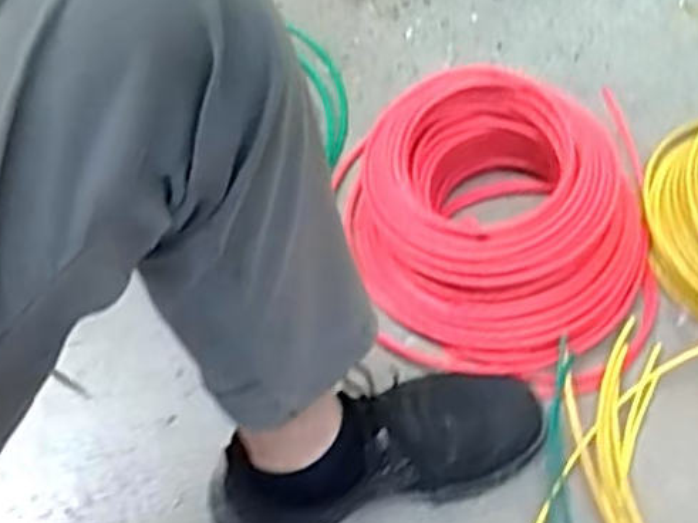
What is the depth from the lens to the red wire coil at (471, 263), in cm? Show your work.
Edge pixels: (494, 64), (494, 373)
Actual size across the line of sight ≈ 28.1 cm
Size in pixels = 373 − 64 = 309 px
Focal length ≈ 870 px
Depth = focal length × actual size ÷ size in pixels = 870 × 28.1 ÷ 309 = 79.1 cm
